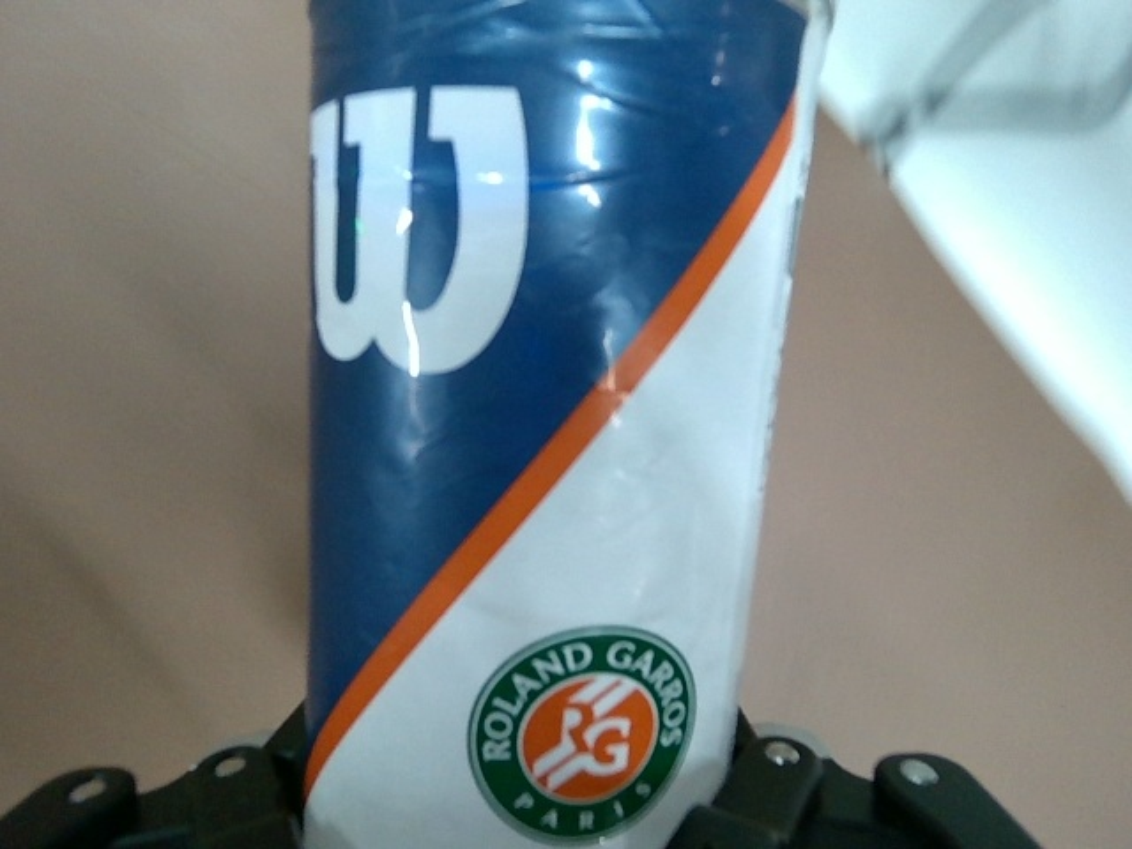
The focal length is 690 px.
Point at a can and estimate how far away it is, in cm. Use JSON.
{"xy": [556, 186], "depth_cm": 7.8}
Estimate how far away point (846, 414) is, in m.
0.329
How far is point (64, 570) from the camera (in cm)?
29.2
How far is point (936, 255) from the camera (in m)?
0.336
